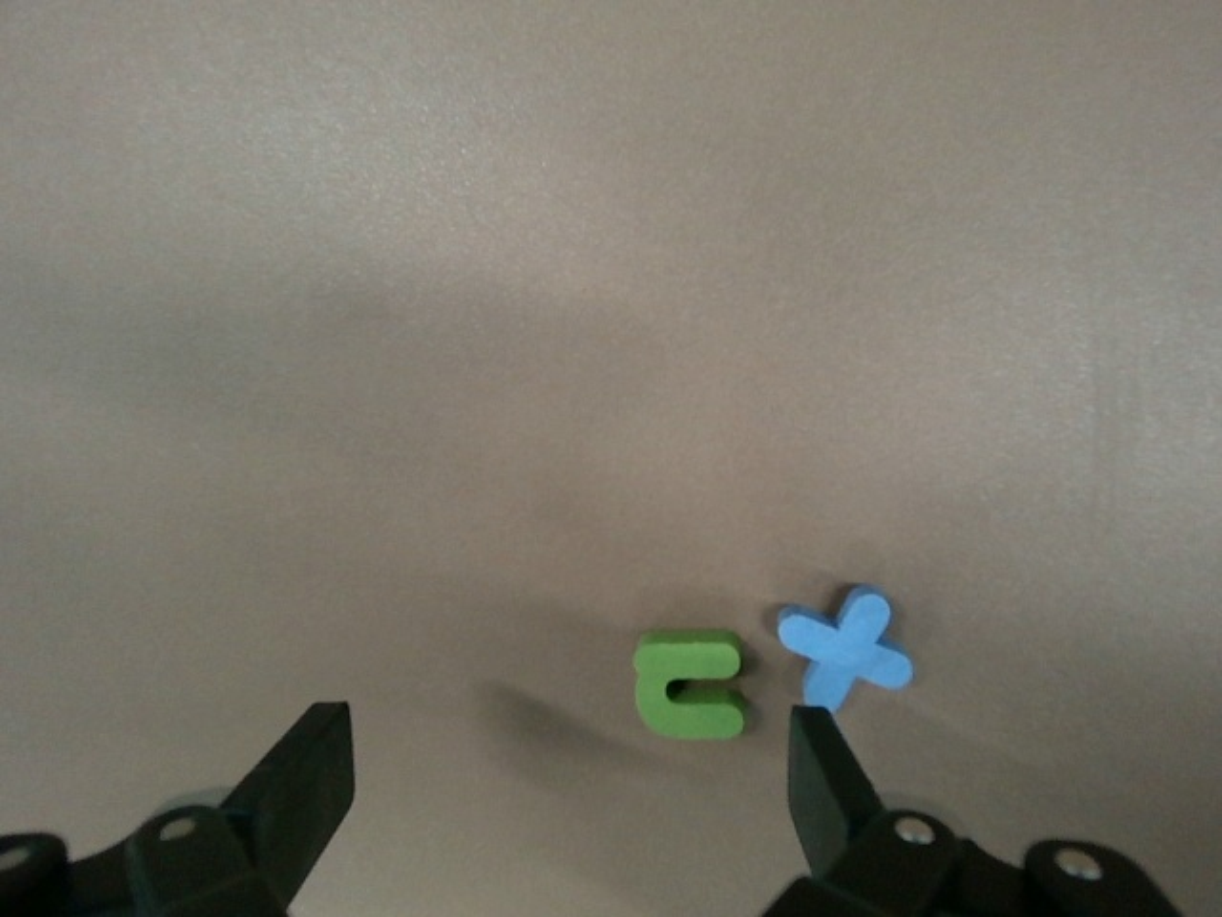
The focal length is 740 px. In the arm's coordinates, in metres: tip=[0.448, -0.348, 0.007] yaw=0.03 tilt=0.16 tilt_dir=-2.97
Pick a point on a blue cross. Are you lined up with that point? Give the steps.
Blue cross: at (844, 648)
Spot straight below the gripper: (585, 714)
Offset right in the image ≈ 0.060 m
Offset up in the image ≈ 0.021 m
Image right, in the arm's axes = (cos(yaw), sin(yaw)) = (cos(0.03), sin(0.03)) = (1.000, 0.030)
Image up, in the arm's axes = (-sin(yaw), cos(yaw)) = (-0.030, 1.000)
Move = offset right * image right + offset up * image up = 0.060 * (1.000, 0.030) + 0.021 * (-0.030, 1.000) = (0.059, 0.023) m
Goal = tip + move = (0.448, -0.348) + (0.059, 0.023) = (0.507, -0.325) m
Distance to move = sqrt(0.059^2 + 0.023^2) = 0.063 m
Lined up (within 0.02 m)? 0.063 >= 0.02, so no
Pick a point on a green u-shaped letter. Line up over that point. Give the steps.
Green u-shaped letter: at (659, 705)
Spot straight below the gripper: (585, 714)
Offset right in the image ≈ 0.019 m
Offset up in the image ≈ 0.006 m
Image right, in the arm's axes = (cos(yaw), sin(yaw)) = (cos(0.03), sin(0.03)) = (1.000, 0.030)
Image up, in the arm's axes = (-sin(yaw), cos(yaw)) = (-0.030, 1.000)
Move = offset right * image right + offset up * image up = 0.019 * (1.000, 0.030) + 0.006 * (-0.030, 1.000) = (0.019, 0.007) m
Goal = tip + move = (0.448, -0.348) + (0.019, 0.007) = (0.467, -0.341) m
Distance to move = sqrt(0.019^2 + 0.007^2) = 0.02025 m
Lined up before moving (within 0.02 m)? 0.02025 >= 0.02, so no
